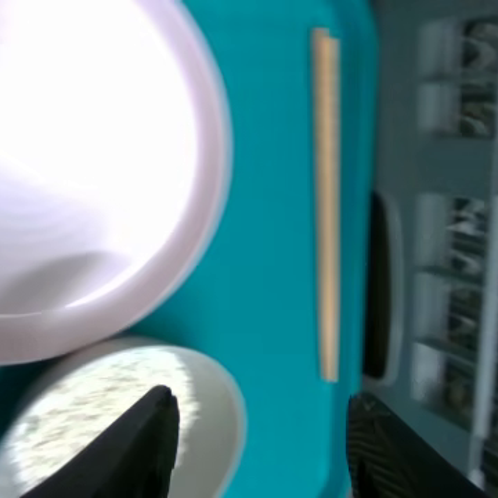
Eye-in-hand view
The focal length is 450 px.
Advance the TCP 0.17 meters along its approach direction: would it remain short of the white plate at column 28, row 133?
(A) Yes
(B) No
B
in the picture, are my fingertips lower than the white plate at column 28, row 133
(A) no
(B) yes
B
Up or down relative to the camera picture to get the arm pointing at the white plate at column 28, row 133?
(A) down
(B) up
B
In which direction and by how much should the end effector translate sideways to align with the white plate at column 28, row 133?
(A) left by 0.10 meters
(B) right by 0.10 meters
A
